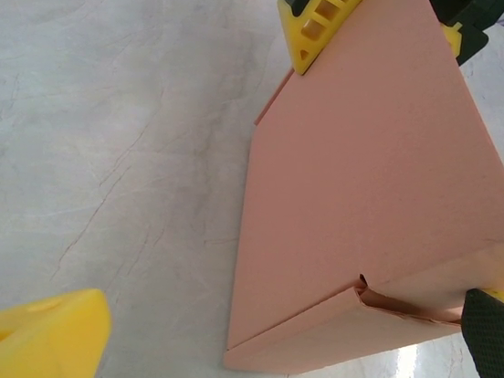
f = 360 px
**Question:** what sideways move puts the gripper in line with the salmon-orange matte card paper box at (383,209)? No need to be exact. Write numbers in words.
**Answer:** right: twenty-seven millimetres

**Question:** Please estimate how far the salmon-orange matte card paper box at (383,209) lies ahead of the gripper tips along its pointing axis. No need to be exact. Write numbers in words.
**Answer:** twenty millimetres

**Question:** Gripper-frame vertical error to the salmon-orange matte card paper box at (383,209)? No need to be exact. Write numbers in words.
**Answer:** up: eighteen millimetres

